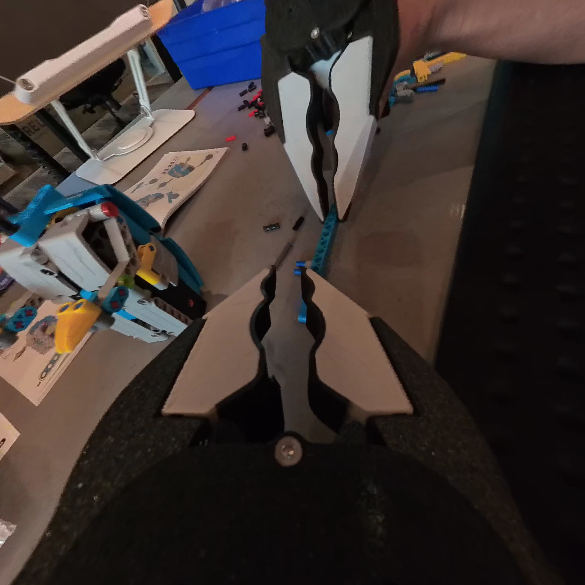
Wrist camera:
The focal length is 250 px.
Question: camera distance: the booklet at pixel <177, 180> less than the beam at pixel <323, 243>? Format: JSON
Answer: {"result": false}

